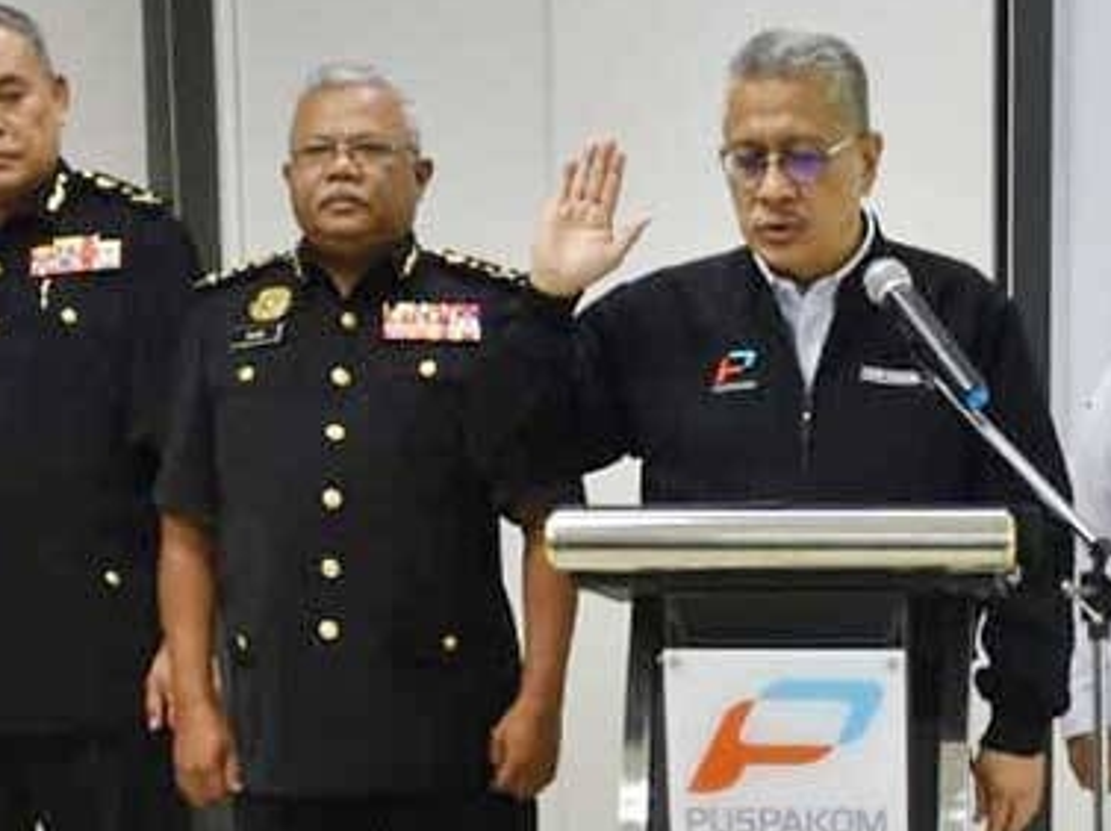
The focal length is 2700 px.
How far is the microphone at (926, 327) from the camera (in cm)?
245.7
